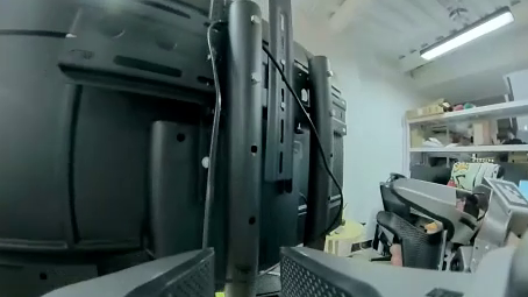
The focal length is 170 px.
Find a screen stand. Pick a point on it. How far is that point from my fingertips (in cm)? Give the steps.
Where the fingertips would meet: pixel (259, 239), depth ≈ 11.0 cm
Screen stand: pixel (242, 156), depth ≈ 21.6 cm
Forward = object depth - fingertip depth = 21.6 - 11.0 = 10.6 cm
Right of the fingertips ≈ -1.5 cm
Down from the fingertips ≈ -5.6 cm
Distance = √(forward² + right² + down²) = √(10.6² + (-1.5)² + (-5.6)²) = 12.1 cm
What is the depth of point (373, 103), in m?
1.996
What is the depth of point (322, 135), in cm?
35.4
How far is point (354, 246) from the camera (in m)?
2.054
